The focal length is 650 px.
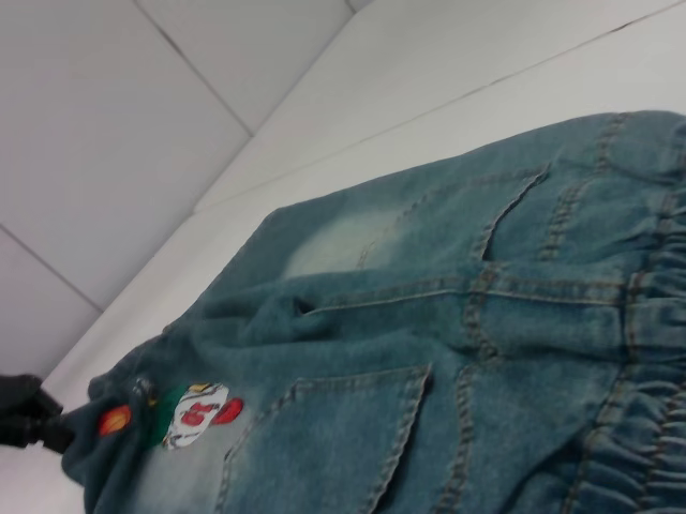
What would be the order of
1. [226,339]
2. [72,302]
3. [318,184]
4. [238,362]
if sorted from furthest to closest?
1. [72,302]
2. [318,184]
3. [226,339]
4. [238,362]

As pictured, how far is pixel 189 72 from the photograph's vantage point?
3.392 feet

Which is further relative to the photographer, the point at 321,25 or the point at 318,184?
the point at 321,25

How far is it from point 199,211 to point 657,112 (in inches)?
28.84

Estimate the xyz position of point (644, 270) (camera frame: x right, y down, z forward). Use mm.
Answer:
(130, 5, 288)

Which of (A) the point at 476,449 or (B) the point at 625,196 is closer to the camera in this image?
(A) the point at 476,449

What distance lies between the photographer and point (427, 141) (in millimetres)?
579

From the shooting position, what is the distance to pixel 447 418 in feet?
0.995

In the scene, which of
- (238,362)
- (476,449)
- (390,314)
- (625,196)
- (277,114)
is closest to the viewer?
(476,449)

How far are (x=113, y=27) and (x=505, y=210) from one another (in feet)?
2.560

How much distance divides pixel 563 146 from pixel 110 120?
0.735m

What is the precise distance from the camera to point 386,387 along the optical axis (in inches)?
13.72

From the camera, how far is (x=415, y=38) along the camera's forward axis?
867mm

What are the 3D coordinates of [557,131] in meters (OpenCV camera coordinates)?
(0.134, -0.082, 0.419)

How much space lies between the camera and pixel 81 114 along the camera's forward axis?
3.024 ft

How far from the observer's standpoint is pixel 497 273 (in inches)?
12.97

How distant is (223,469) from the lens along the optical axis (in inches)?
15.82

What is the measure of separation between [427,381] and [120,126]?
2.538 feet

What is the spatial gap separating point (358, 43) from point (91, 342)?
2.070 feet

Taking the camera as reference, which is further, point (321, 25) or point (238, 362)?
point (321, 25)

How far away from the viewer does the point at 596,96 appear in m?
0.437

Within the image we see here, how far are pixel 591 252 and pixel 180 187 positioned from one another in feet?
2.618

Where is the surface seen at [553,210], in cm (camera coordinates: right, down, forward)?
(11.2, -2.7, 35.8)
